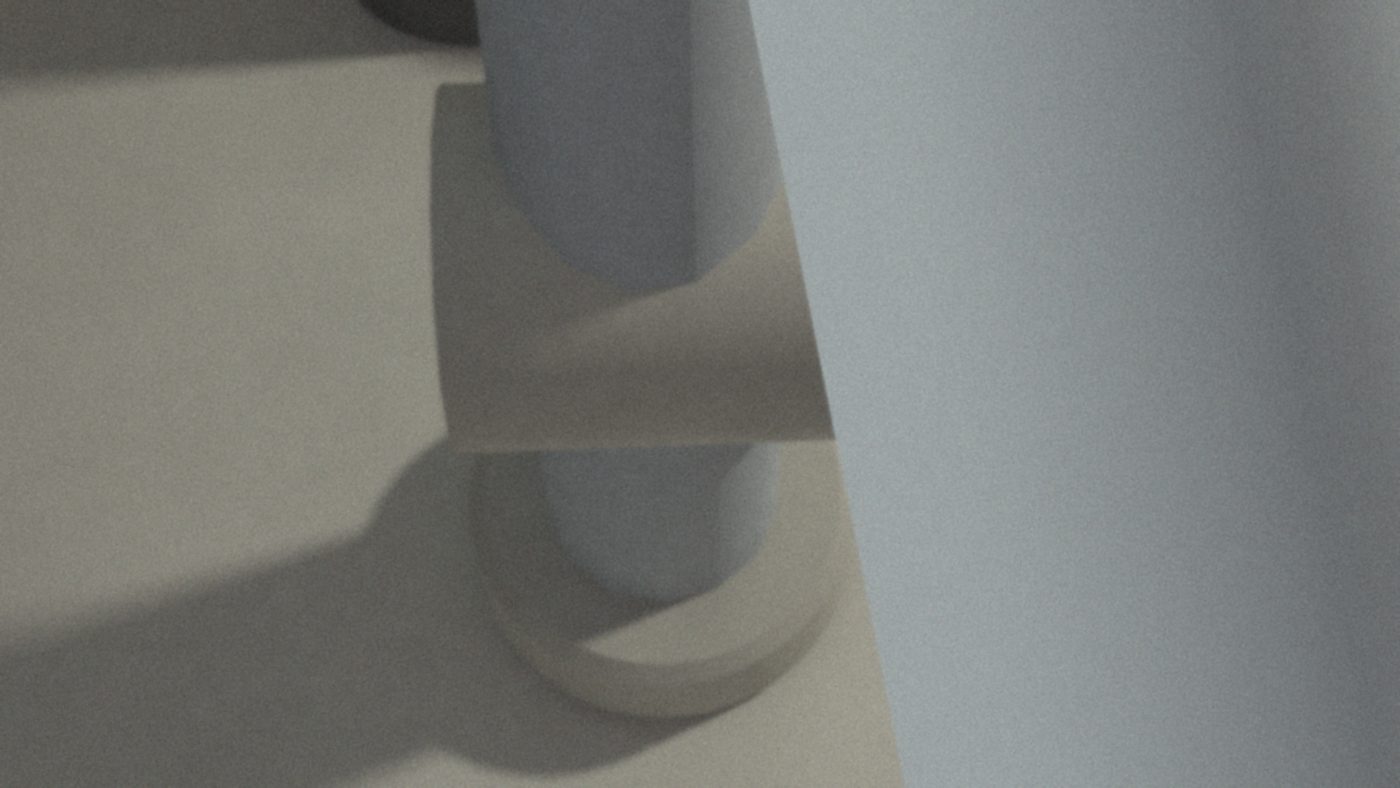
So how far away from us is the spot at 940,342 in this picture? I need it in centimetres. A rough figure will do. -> 16 centimeters
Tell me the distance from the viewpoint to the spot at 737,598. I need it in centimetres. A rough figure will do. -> 56 centimeters
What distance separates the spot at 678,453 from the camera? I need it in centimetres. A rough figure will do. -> 48 centimeters
